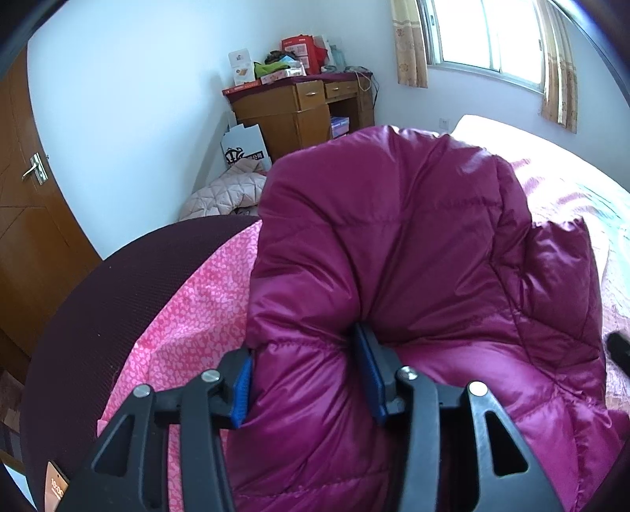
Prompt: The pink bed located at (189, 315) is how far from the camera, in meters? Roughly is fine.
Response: Looks like 0.17 m.

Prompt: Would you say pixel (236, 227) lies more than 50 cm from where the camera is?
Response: no

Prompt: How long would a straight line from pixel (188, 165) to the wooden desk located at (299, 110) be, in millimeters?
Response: About 674 mm.

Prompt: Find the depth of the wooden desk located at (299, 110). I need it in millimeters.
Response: The depth is 1023 mm.

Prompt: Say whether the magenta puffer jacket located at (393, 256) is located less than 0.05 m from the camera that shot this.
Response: no

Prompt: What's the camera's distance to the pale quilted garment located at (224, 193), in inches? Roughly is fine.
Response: 44 in.

